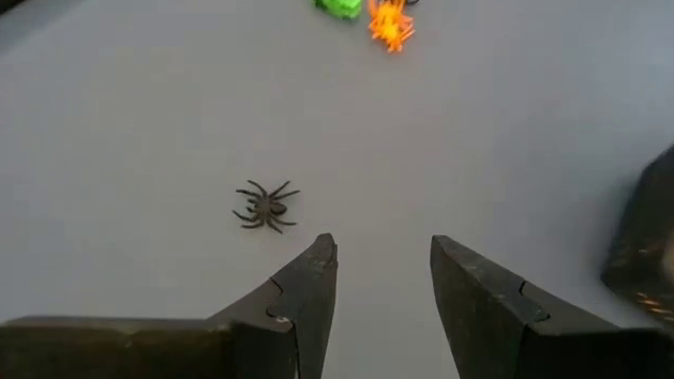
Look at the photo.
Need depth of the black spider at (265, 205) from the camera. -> About 18.3 cm
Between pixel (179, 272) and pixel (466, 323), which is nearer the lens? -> Pixel (466, 323)
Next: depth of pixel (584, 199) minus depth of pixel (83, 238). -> About 3.9 cm
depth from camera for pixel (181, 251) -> About 17.0 cm
